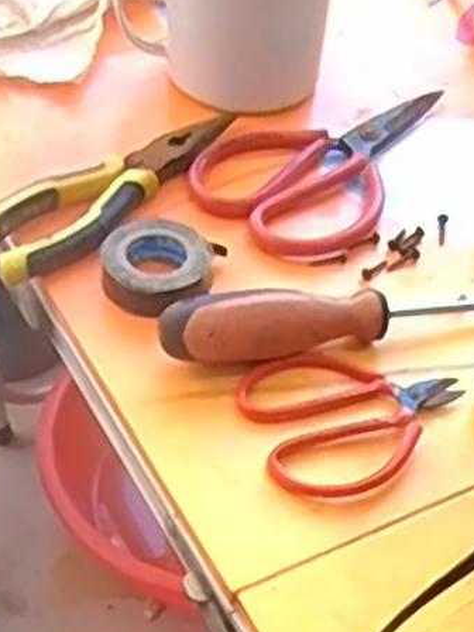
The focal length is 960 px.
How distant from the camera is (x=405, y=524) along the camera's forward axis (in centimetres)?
40.3

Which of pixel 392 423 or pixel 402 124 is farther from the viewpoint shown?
pixel 402 124

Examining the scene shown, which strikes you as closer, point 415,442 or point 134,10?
point 415,442

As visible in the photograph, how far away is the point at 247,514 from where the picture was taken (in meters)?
0.399

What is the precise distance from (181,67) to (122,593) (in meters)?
0.547

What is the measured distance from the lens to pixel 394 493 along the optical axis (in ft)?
1.354

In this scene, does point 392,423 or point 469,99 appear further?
point 469,99

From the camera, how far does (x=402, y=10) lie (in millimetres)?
707

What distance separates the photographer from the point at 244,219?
531 millimetres

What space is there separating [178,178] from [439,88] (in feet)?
0.653

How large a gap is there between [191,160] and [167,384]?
160 millimetres

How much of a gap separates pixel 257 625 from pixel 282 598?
15 millimetres

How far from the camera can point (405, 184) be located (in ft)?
1.853

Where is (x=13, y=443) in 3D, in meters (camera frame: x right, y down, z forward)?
(-0.256, 0.146, 1.095)

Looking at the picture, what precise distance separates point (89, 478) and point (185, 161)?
1.600 feet

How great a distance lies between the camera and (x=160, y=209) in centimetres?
53.6

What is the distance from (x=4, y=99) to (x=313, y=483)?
1.094 ft

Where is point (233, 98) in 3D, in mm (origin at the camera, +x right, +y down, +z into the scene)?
(-2, -132, 613)

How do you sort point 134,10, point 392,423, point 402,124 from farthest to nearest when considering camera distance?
point 134,10 > point 402,124 > point 392,423

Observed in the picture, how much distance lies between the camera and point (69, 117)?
606 mm

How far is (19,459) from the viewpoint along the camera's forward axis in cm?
109.3

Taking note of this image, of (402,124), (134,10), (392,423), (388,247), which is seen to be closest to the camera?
(392,423)

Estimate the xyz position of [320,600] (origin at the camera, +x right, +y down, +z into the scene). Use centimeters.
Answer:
(3.4, 11.3, 37.3)
